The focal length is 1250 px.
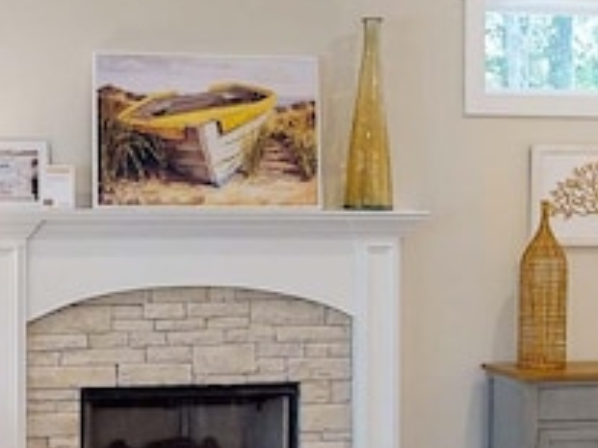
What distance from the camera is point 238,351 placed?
4.92m

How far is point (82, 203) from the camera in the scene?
4.80 metres

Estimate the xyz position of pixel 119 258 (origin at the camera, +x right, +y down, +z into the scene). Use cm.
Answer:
(-68, 13, 474)

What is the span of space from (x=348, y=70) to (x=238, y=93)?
0.49 metres

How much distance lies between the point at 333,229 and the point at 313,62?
673mm

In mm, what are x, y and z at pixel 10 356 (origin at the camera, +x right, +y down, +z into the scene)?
(-1080, 497, 4607)

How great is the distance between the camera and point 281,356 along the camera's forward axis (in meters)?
4.99

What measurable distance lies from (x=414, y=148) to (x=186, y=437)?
4.91 ft

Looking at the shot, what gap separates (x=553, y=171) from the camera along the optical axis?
5.34 m

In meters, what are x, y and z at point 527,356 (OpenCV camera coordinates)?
(0.91, 0.53, 5.15)

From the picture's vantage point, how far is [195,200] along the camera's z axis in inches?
191

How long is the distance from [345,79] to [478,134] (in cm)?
61

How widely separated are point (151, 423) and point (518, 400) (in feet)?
4.73

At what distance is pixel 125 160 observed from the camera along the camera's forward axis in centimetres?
477

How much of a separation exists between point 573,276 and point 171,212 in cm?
179

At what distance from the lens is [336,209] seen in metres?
5.03

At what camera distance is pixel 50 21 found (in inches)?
187

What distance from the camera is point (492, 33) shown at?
535 cm
